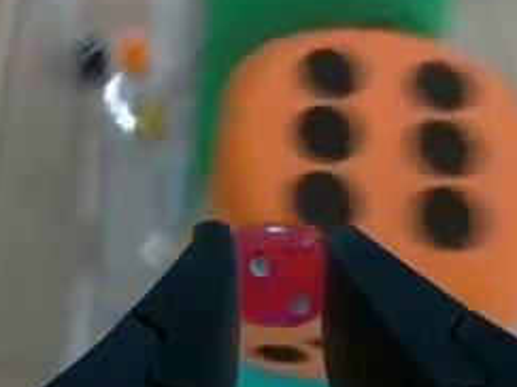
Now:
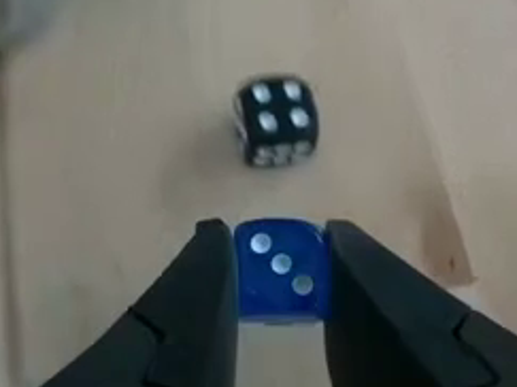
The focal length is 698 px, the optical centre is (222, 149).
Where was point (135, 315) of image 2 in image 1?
on the gripper
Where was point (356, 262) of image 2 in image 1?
on the gripper
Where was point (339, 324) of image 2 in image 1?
on the gripper
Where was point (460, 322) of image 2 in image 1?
on the gripper
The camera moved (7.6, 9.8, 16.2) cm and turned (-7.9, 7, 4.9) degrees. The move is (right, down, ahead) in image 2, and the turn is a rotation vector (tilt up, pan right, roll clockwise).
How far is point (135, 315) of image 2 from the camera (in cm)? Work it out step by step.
Match in image 1: it moves with the camera, so can't triangulate
Estimated depth ≈ 7.5 cm
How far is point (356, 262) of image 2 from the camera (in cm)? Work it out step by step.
Match in image 1: it moves with the camera, so can't triangulate
Estimated depth ≈ 8.9 cm
